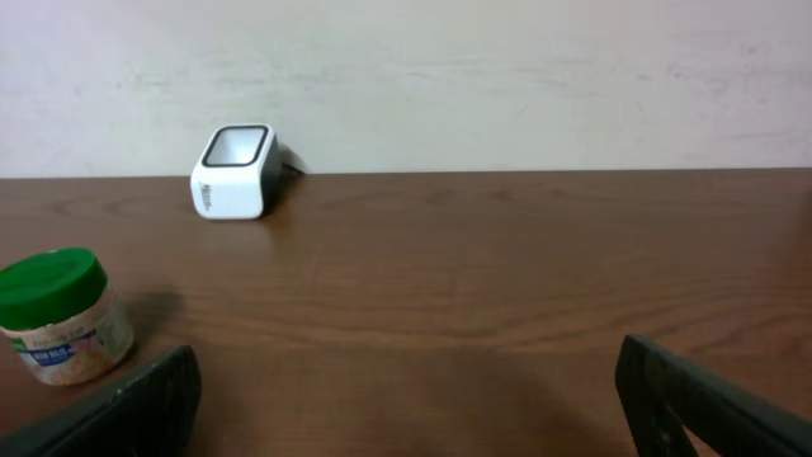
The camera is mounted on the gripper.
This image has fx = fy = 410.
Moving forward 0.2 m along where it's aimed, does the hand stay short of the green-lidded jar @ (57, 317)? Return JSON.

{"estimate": false}

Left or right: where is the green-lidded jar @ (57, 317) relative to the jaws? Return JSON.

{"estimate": "left"}

